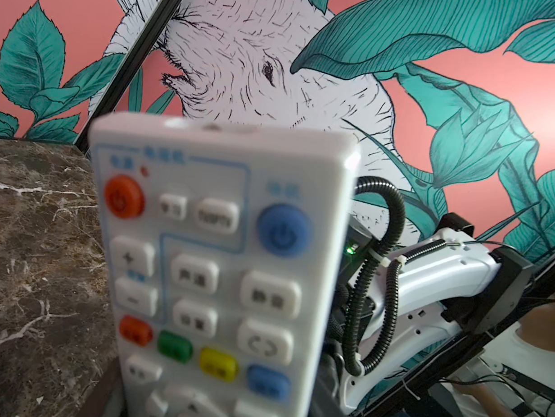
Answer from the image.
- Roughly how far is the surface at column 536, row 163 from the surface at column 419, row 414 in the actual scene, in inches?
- 24 inches.
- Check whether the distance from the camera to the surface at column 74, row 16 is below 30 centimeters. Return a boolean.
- False
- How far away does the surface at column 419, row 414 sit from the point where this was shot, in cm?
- 87 centimeters.
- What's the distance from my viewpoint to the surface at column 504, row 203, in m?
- 0.75 meters.
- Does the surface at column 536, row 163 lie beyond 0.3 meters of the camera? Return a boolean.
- True
